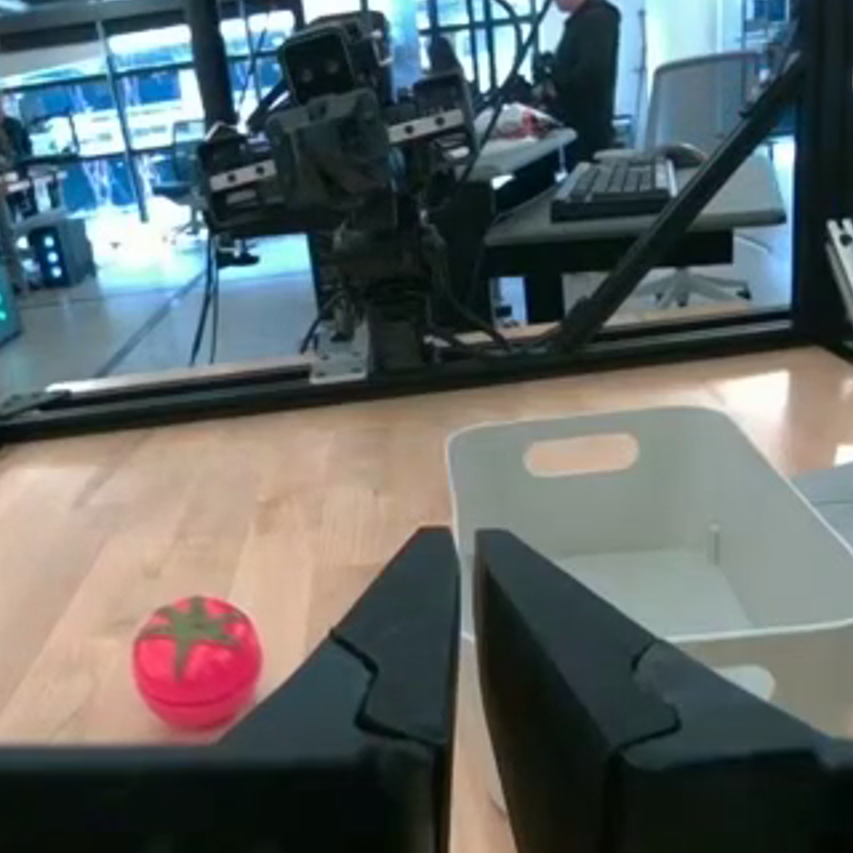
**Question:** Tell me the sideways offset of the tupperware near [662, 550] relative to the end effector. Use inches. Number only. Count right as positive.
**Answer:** 5.1

